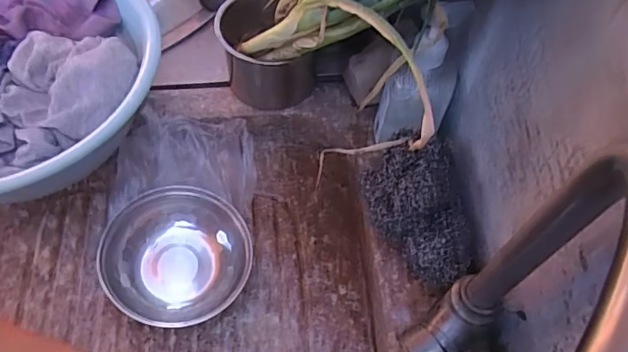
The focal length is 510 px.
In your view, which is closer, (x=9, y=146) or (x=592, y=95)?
(x=592, y=95)

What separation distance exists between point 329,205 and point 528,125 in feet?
0.880

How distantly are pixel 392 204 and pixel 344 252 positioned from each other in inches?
4.92

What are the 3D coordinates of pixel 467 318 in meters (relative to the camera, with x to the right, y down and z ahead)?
(0.117, 0.109, 0.396)

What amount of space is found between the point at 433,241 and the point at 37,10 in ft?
1.508

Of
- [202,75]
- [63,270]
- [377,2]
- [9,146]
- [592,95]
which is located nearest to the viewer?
[592,95]

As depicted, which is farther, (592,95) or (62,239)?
(62,239)

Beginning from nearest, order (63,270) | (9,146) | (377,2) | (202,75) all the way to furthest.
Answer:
(377,2) < (9,146) < (63,270) < (202,75)

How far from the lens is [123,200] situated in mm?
506

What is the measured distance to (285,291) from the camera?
523mm

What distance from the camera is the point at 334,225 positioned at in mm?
575

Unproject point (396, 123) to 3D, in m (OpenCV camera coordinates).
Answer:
(0.079, -0.051, 0.495)

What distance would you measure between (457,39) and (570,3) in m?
0.153

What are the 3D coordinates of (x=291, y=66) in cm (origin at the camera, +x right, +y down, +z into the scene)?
(-2.4, -11.7, 54.7)

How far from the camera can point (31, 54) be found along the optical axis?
48.2 cm

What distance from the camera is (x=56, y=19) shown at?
534 millimetres

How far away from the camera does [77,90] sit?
1.503 ft

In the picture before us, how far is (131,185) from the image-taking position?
1.685 feet

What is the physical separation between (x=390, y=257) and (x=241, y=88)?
25.4 cm

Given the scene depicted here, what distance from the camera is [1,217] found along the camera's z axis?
0.507 m

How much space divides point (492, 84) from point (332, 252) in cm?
24.2

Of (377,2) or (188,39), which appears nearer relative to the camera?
(377,2)

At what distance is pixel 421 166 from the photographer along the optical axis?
1.467ft
